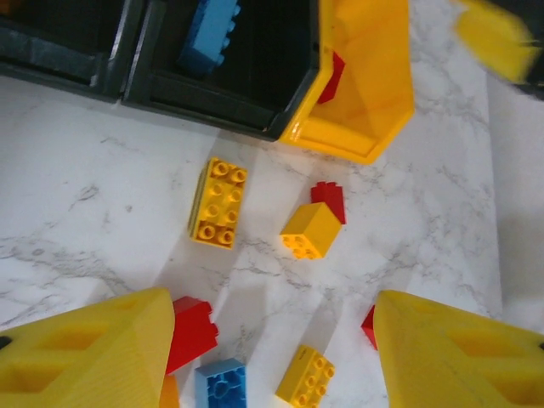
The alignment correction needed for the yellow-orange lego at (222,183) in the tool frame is 4.0 cm left and 3.7 cm down.
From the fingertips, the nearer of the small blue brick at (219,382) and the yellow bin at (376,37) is the small blue brick.
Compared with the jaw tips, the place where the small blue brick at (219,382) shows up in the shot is lower.
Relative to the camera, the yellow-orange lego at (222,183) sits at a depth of 24.8 cm.
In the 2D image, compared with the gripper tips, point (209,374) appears lower.
